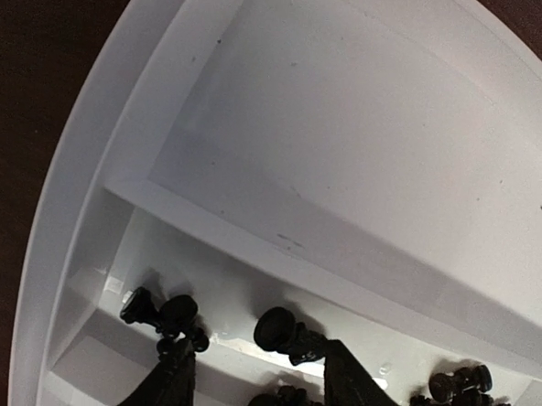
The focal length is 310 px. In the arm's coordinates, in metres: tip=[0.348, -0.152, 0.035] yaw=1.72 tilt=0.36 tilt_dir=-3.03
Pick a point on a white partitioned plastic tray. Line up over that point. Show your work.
White partitioned plastic tray: pixel (310, 140)
Going straight down, the gripper lands at: (259, 336)
Error right in the picture ≈ 0.018 m
Error up in the picture ≈ 0.073 m
Picture right, in the arm's axes = (cos(yaw), sin(yaw)) = (cos(1.72), sin(1.72)) = (-0.149, 0.989)
Picture up, in the arm's axes = (-sin(yaw), cos(yaw)) = (-0.989, -0.149)
Move = error right × picture right + error up × picture up = 0.018 × (-0.149, 0.989) + 0.073 × (-0.989, -0.149) = (-0.075, 0.007) m
Goal = tip + move = (0.348, -0.152) + (-0.075, 0.007) = (0.273, -0.145) m
Distance to move = √((-0.075)² + 0.007²) = 0.075 m
Lined up to begin with (within 0.02 m)? 0.075 ≥ 0.02, so no
